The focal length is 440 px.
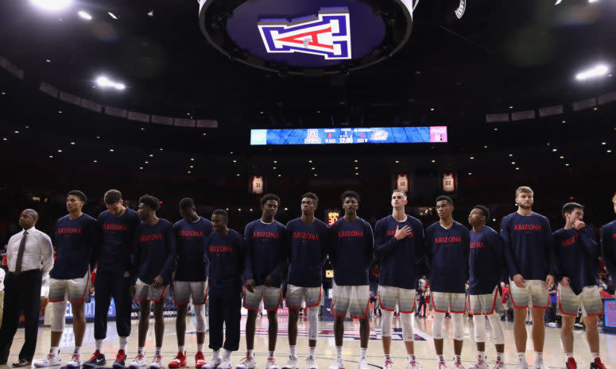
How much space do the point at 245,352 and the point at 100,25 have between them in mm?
11811

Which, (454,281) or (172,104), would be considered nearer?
(454,281)

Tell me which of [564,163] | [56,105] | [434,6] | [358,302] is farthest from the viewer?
[564,163]

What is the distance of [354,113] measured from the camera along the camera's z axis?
2078 cm

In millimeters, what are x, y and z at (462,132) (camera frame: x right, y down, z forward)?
(7752, -2584, 21828)

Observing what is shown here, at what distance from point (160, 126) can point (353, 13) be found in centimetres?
1614

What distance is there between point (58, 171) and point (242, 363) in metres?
24.1

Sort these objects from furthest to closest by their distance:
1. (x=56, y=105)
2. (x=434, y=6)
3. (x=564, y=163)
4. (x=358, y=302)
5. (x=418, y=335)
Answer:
(x=564, y=163) → (x=56, y=105) → (x=434, y=6) → (x=418, y=335) → (x=358, y=302)

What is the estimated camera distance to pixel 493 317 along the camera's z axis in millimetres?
5113

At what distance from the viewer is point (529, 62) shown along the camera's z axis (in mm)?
15891

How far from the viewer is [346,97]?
763 inches

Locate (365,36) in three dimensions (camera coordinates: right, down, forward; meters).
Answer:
(1.17, -3.04, 8.93)

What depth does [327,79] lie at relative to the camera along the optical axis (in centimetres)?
1783

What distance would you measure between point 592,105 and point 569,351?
17.0 metres

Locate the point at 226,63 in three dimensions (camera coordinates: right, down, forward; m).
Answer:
(-3.05, -4.54, 16.41)

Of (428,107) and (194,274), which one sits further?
(428,107)

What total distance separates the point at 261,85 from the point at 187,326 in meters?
10.7

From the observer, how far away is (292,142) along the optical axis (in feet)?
68.9

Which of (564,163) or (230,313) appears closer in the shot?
(230,313)

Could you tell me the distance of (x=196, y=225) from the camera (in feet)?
19.1

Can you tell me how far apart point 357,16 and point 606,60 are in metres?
12.5

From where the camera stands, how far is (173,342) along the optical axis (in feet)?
25.1

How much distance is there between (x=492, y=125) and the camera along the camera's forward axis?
2077 centimetres
